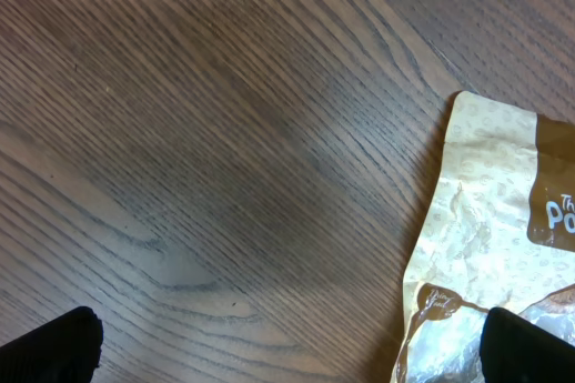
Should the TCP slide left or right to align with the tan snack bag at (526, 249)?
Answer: right
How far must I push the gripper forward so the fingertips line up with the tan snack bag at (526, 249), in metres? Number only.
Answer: 0.096
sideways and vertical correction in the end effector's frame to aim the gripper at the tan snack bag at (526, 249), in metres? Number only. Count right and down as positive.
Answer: (0.134, 0.040)
